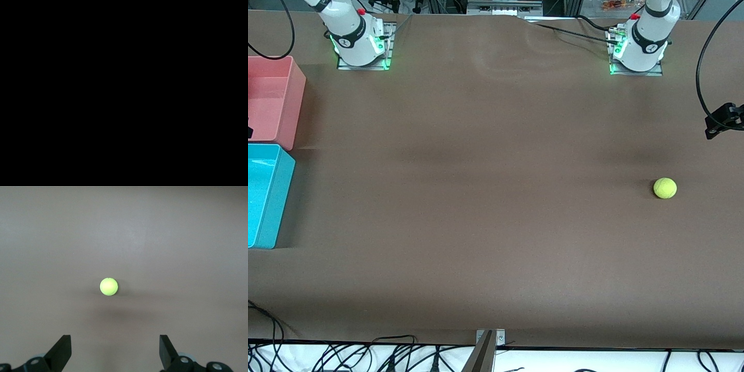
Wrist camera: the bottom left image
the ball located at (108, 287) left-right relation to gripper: left
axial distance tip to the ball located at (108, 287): 14.6 inches
